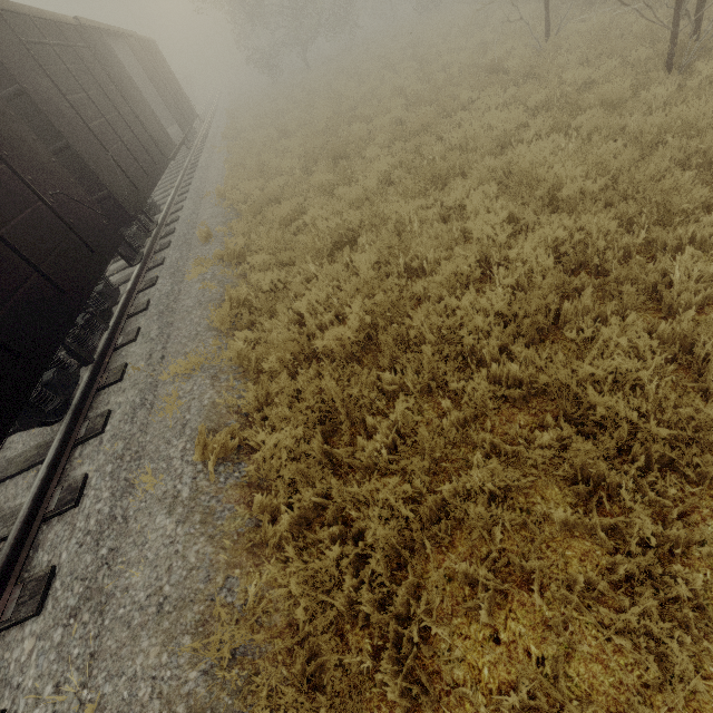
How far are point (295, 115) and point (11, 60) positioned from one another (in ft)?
47.5

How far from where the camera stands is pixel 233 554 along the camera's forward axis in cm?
331

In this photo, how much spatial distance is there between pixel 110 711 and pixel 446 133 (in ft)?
36.1

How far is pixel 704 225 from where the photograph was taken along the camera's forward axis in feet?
13.7

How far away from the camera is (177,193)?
13305 mm

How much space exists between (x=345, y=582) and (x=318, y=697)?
71cm

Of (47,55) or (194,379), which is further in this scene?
(47,55)

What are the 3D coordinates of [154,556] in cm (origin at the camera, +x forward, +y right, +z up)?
(335, -190, -188)

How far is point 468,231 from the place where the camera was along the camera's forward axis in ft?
17.5

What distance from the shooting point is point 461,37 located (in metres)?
15.1

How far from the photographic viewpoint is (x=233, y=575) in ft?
10.4

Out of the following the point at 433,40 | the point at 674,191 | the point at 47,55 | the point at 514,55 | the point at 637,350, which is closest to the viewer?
the point at 637,350

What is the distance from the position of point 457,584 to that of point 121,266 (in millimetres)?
10558

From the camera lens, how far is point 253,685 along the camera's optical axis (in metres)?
2.54

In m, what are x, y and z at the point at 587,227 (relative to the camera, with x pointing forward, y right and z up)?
(4.17, 2.71, 1.51)

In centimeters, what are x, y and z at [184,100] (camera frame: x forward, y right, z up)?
(1903, -919, 1365)

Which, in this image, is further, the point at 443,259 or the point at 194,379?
the point at 443,259

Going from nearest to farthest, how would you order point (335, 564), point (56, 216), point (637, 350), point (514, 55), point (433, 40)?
1. point (335, 564)
2. point (637, 350)
3. point (56, 216)
4. point (514, 55)
5. point (433, 40)

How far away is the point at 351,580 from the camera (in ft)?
9.59

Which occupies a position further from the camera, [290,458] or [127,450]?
[127,450]

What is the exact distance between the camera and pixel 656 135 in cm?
536

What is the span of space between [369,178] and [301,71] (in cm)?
2834

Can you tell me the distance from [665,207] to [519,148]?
2846mm
